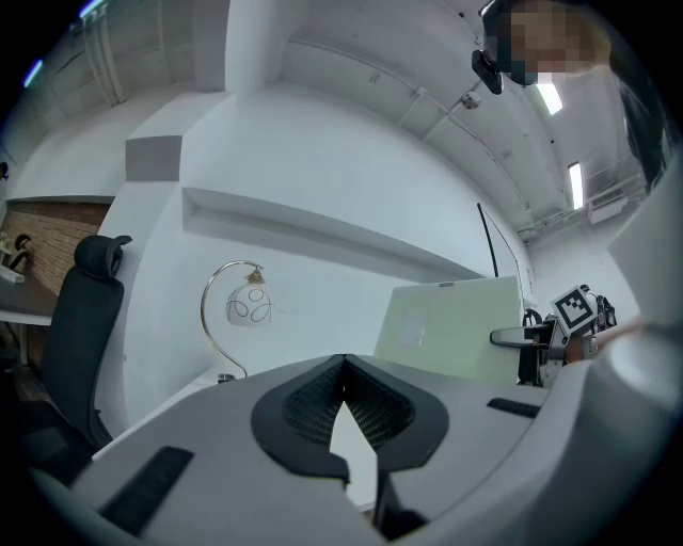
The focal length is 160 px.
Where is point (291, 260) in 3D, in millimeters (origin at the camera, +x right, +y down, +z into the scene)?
(-251, -61, 776)

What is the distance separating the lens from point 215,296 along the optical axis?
0.606 meters

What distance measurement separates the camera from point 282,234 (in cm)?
78.8

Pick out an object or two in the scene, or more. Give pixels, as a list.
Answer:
- folder (449, 325)

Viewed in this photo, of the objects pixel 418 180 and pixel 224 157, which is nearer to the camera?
pixel 224 157

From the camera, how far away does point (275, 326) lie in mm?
676

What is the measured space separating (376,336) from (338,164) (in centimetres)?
102.2

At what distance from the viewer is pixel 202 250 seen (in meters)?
0.624

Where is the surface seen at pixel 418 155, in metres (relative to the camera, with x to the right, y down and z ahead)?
(0.776, -1.202, 1.332)

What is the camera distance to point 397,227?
2.911 ft

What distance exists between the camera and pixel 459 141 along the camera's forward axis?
139.5 cm

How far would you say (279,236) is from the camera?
0.780 meters

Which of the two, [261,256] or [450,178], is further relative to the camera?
[450,178]

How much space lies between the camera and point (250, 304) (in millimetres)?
372

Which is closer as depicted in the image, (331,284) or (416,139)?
(331,284)

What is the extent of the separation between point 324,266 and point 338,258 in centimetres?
9.2

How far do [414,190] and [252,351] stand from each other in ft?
4.709

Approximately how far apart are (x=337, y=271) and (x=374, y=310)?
29.9cm
